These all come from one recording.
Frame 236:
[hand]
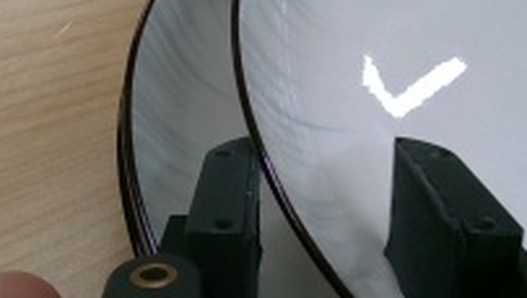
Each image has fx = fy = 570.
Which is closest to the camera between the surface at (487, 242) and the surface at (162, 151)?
surface at (487, 242)
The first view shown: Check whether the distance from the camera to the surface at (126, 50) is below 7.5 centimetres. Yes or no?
no
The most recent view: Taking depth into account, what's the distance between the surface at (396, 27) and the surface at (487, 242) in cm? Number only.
11.0
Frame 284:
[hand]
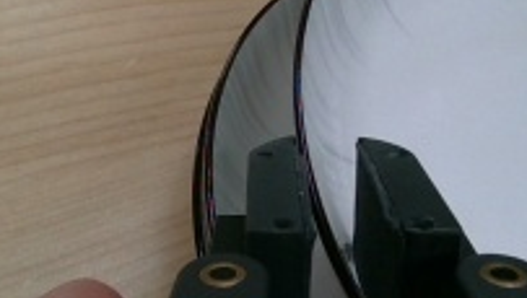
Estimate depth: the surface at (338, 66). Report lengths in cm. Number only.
14.2
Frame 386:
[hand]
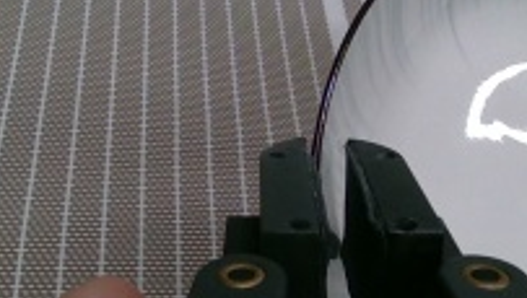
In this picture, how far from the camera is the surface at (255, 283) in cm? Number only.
6.9
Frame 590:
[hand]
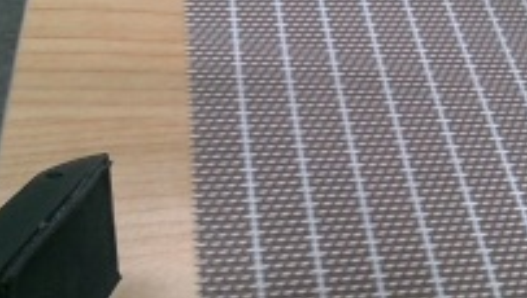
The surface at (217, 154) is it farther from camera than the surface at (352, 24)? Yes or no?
no
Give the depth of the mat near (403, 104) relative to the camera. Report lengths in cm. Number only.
14.4
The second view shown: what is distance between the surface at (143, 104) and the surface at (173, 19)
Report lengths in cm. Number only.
3.9
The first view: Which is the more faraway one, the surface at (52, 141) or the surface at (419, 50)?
surface at (419, 50)
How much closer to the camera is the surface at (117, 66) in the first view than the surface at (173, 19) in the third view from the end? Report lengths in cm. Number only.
3.0
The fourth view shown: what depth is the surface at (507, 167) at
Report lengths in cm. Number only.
13.7
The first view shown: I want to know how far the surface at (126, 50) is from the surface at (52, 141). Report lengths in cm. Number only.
3.7
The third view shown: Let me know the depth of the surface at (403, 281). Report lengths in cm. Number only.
7.5
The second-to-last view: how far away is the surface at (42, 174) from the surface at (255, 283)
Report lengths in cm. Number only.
15.5
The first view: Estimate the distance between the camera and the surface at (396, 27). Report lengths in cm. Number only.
16.9
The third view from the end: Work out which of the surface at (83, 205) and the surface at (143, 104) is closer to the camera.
surface at (83, 205)
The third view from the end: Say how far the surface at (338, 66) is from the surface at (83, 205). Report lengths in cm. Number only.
7.5
